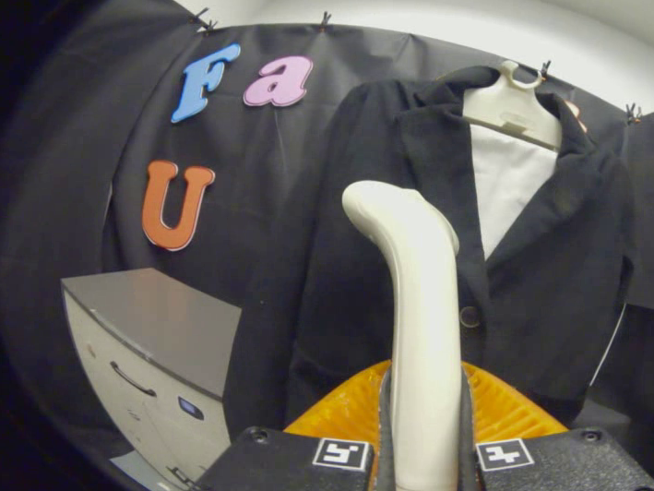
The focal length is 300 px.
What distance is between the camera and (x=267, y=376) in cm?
27.0

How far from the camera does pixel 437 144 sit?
0.26 metres

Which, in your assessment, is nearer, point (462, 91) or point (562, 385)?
point (562, 385)

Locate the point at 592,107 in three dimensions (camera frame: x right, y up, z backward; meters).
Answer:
(0.807, 0.548, -0.570)

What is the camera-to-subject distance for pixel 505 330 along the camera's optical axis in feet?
0.76

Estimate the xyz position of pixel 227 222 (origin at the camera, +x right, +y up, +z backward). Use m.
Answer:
(-0.294, 0.070, -0.823)

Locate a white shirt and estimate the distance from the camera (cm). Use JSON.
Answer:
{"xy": [510, 185], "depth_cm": 25.4}

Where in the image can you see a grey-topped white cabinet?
(155, 351)

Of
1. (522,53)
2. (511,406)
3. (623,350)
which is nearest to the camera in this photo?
(511,406)

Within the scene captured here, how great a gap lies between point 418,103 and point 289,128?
57.7 cm

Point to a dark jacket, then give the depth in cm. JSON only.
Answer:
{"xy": [533, 258], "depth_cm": 23.4}

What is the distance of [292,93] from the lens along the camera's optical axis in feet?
2.57

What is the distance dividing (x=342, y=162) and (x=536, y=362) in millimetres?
303

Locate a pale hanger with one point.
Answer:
(513, 113)

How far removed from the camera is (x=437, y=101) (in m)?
0.27

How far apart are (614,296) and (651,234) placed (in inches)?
21.85

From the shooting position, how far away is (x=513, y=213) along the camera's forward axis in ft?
0.81

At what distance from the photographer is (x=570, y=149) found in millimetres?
232

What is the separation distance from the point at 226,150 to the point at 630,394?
1.46m

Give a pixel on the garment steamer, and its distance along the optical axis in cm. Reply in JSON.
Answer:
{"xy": [422, 314], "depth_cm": 11.3}

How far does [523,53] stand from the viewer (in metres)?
0.64

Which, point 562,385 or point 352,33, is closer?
point 562,385
